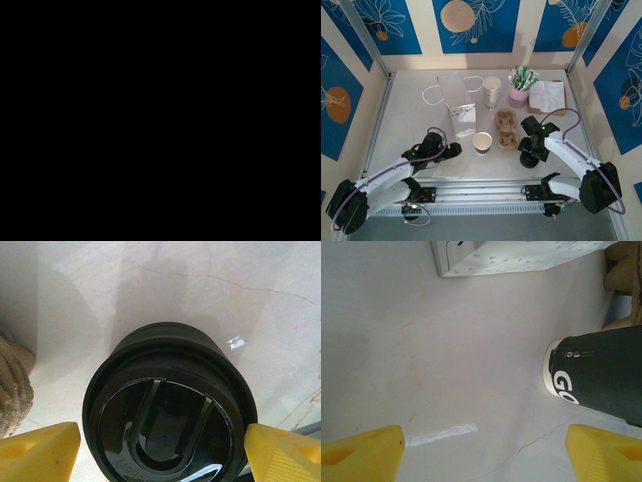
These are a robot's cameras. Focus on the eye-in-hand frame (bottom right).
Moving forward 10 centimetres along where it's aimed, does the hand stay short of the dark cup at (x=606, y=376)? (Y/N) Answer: N
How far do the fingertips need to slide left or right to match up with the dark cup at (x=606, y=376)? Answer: right by 3.4 inches
